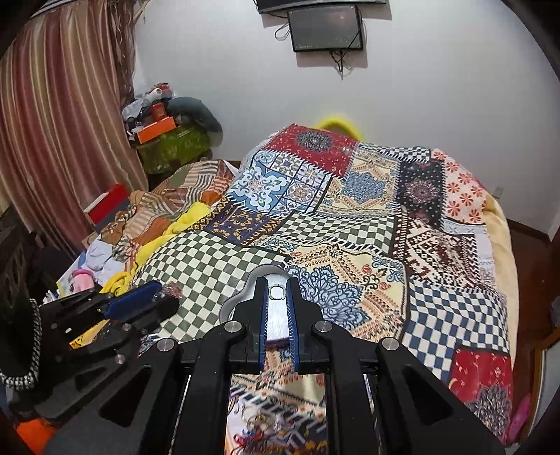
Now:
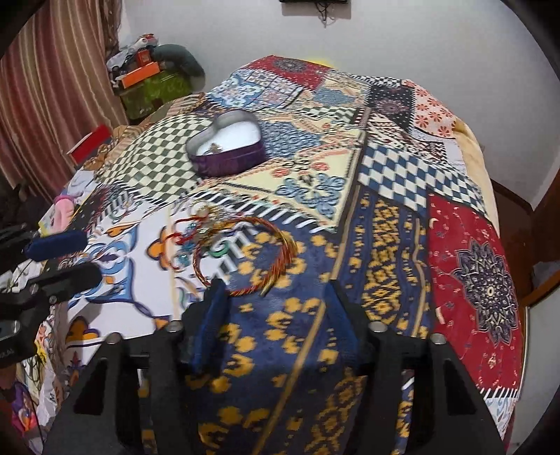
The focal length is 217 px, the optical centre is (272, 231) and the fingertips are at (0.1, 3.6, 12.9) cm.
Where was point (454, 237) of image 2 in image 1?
[468, 390]
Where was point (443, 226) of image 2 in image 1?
[461, 383]
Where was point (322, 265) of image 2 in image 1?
out of view
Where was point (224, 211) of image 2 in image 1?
[275, 421]
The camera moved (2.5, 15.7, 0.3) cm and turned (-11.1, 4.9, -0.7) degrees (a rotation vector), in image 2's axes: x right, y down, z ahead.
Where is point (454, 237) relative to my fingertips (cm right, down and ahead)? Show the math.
In image 1: (468, 390)
Lens distortion: too large to triangulate
Depth by eye ≈ 16.9 cm
Right of the camera ≈ 19.2 cm
Down from the camera ≈ 0.6 cm
From the fingertips = (right, down, depth) - fingertips = (19.2, 0.6, 16.9) - (0.1, 3.6, 12.9) = (19.1, -3.0, 4.0) cm
Between the fingers? no
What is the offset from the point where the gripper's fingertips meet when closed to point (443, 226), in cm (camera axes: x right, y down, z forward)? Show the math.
In image 1: (461, 383)
Lens distortion: too large to triangulate
Depth by eye ≈ 17.7 cm
Right of the camera ≈ 18.2 cm
Down from the camera ≈ -0.6 cm
From the fingertips = (right, down, depth) - fingertips = (18.2, -0.6, 17.7) - (0.1, 3.6, 12.9) = (18.1, -4.2, 4.8) cm
Between the fingers? no
